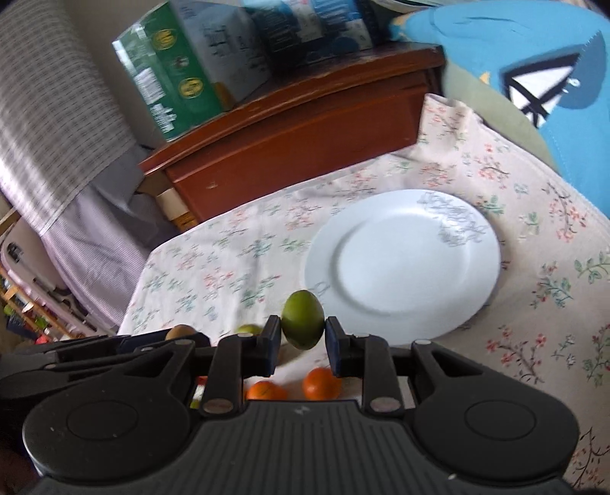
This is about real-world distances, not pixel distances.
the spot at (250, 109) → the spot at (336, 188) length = 174 millimeters.
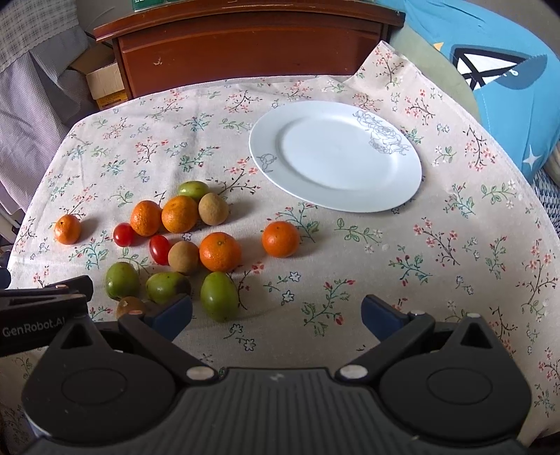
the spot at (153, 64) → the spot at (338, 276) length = 417 millimeters.
